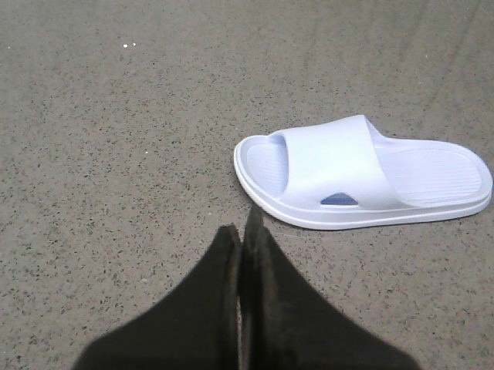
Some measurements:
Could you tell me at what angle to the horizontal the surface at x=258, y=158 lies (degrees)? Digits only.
6
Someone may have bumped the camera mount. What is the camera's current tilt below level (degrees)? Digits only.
50
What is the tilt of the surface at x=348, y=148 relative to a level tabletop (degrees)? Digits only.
20
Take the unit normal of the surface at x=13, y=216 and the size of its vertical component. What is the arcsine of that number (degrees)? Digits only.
90
